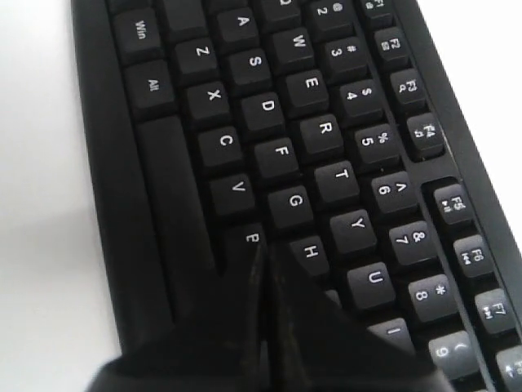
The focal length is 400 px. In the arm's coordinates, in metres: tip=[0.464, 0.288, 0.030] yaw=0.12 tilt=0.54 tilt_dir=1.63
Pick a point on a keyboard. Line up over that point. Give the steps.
Keyboard: at (269, 122)
Where the gripper would land: (262, 287)
Gap right in the picture ≈ 0.002 m
Gap up in the picture ≈ 0.059 m
Picture right, in the arm's axes = (cos(yaw), sin(yaw)) = (cos(0.12), sin(0.12)) = (0.993, 0.120)
Picture up, in the arm's axes = (-sin(yaw), cos(yaw)) = (-0.120, 0.993)
Move = gap right × picture right + gap up × picture up = 0.002 × (0.993, 0.120) + 0.059 × (-0.120, 0.993) = (-0.005, 0.059) m
Target = tip + move = (0.464, 0.288) + (-0.005, 0.059) = (0.459, 0.347) m
Length of the move = √((-0.005)² + 0.059²) = 0.059 m
Lined up already (within 0.02 m)? 0.059 ≥ 0.02, so no
